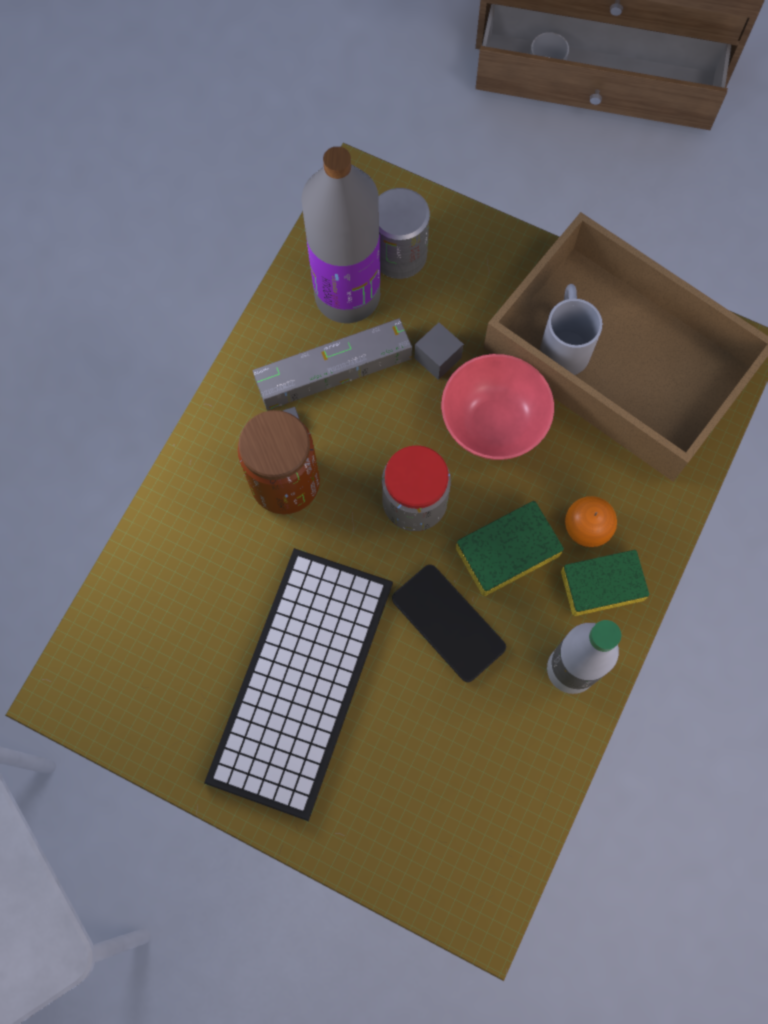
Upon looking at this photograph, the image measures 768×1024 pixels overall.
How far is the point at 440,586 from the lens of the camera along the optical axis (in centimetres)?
140.2

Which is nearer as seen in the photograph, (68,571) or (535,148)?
(68,571)

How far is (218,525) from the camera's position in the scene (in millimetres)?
1434

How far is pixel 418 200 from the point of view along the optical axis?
1.439m

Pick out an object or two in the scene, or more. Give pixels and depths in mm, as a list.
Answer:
- mug [572,330]: 1495 mm
- jar [415,488]: 1336 mm

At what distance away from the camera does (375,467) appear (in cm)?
145.5

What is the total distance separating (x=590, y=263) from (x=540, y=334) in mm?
126

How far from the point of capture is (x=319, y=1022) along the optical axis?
2146mm

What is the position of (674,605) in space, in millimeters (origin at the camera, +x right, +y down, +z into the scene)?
(603, 194, 2367)

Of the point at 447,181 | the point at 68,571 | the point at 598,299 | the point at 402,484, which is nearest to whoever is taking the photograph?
the point at 402,484

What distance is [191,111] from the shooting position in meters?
2.712

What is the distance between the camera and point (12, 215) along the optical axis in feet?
8.646

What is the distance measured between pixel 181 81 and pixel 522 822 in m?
2.083

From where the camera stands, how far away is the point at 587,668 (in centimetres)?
122.7

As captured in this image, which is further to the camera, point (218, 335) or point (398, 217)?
point (218, 335)

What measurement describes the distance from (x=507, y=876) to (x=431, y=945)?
3.158ft

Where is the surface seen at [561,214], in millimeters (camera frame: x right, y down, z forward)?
(409, -685, 2628)

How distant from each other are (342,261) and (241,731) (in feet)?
1.865
